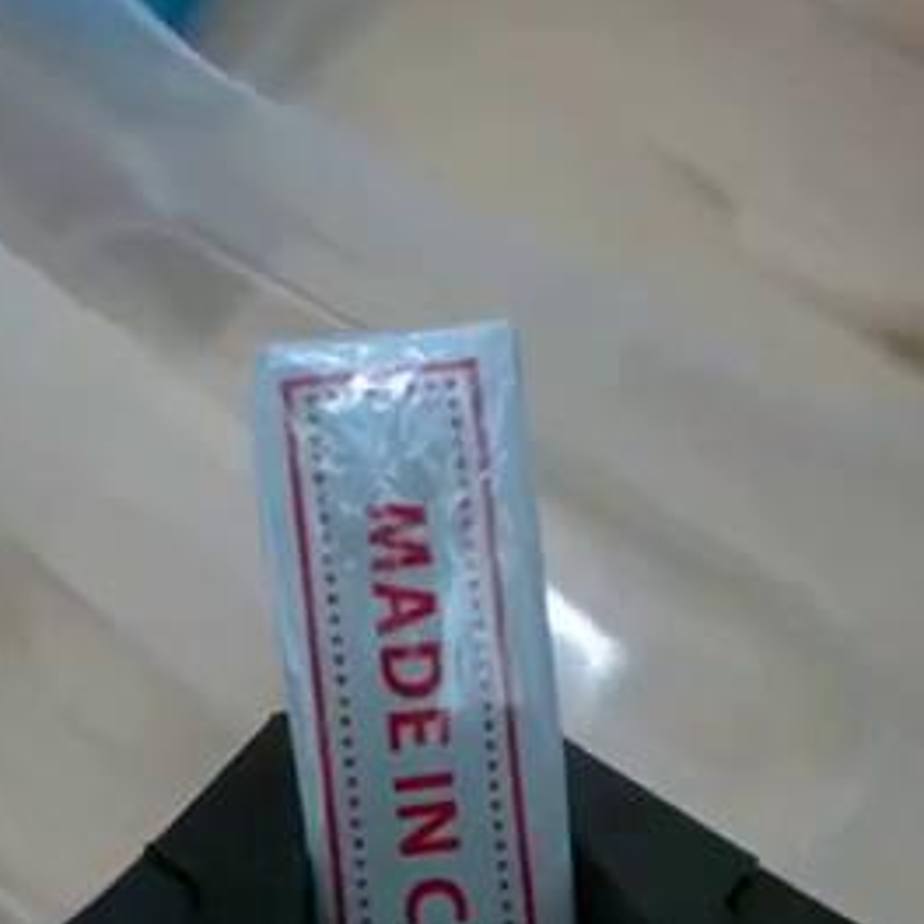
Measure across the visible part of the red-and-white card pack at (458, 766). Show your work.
Real size ~ 1.8 cm
Opposite edges: (297, 782), (565, 756)
Apparent size = sqrt((565 - 297)**2 + (782 - 756)**2) = 269 px
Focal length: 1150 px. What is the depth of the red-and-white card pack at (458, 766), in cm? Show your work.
Depth = focal length * real size / apparent size = 1150 * 1.8 / 269 = 7.7 cm
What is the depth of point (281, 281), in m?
0.220
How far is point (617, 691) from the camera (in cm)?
19.3
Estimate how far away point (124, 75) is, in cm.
23.6
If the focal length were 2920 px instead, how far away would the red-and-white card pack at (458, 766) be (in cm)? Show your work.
Depth = focal length * real size / apparent size = 2920 * 1.8 / 269 = 19.5 cm
